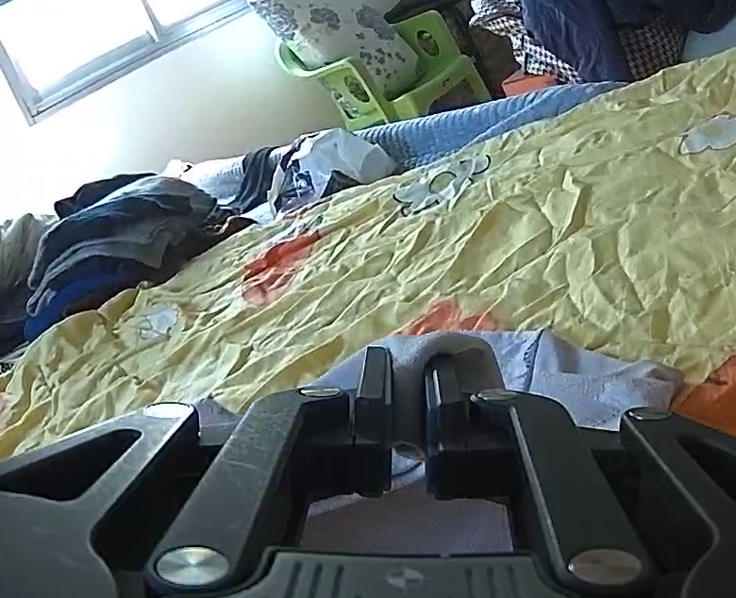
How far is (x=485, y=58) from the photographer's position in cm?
246.5

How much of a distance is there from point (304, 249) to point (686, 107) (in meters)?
0.41

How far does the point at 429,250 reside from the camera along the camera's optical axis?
22.93 inches

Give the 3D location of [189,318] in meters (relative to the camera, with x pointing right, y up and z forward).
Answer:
(-0.186, -0.023, 0.719)

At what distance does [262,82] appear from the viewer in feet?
8.27

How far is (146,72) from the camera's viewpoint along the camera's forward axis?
2.29 metres

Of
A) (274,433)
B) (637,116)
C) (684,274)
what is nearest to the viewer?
(274,433)

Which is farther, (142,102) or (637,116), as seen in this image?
(142,102)

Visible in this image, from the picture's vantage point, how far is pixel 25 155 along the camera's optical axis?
209.7 centimetres

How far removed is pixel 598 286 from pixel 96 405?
0.44 m

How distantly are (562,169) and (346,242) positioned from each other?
0.22 metres

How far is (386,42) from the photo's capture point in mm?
2307

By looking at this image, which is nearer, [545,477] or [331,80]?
[545,477]

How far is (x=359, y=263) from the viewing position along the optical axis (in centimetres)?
62.4

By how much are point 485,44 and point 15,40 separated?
1.70m

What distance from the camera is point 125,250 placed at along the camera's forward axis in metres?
0.87

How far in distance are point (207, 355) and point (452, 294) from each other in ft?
0.79

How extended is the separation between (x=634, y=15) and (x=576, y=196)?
1.03 m

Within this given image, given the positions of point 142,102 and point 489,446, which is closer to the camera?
point 489,446

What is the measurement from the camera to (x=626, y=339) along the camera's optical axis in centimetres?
34.4

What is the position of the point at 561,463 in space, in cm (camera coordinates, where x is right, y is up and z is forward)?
(2.2, -2.0, 7.9)

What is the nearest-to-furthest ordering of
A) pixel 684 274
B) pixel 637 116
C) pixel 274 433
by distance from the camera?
pixel 274 433 < pixel 684 274 < pixel 637 116

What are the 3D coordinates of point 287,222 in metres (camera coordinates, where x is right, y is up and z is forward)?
(-0.100, 0.094, 0.863)
